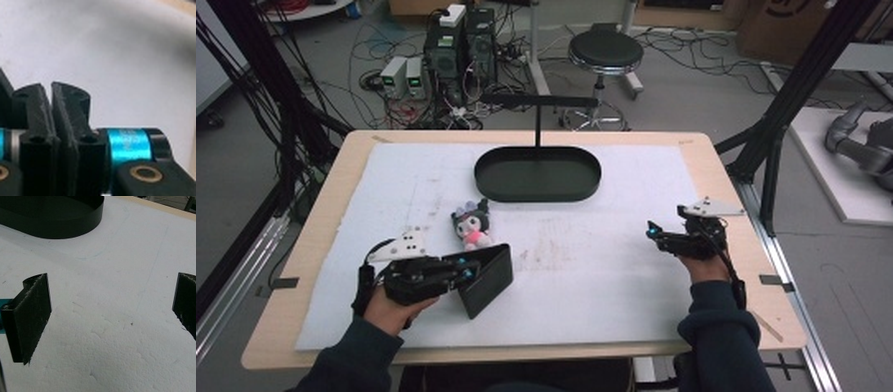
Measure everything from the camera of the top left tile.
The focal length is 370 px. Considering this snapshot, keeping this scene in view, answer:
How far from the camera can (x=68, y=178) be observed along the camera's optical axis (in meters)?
0.086

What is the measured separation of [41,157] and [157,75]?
32.4 cm

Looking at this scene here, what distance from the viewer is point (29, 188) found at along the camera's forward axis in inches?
3.31

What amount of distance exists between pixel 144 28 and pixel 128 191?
16.68 inches

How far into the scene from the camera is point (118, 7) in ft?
1.647

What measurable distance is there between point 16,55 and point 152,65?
152mm

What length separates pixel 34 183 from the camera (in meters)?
0.084

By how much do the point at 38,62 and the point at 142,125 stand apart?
0.105 m

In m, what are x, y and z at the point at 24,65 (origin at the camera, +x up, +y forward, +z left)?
(0.029, 0.322, 0.064)

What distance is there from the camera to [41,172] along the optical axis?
0.275 ft

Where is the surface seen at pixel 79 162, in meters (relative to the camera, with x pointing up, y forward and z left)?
(-0.014, 0.083, 0.004)

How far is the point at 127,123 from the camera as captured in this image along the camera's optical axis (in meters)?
0.315

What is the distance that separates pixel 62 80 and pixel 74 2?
0.570ft

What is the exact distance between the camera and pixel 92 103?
0.318 meters

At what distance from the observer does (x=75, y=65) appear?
354 mm

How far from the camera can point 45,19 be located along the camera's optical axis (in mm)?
401

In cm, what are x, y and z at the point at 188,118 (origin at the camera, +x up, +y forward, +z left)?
(-1.9, 35.7, -7.8)
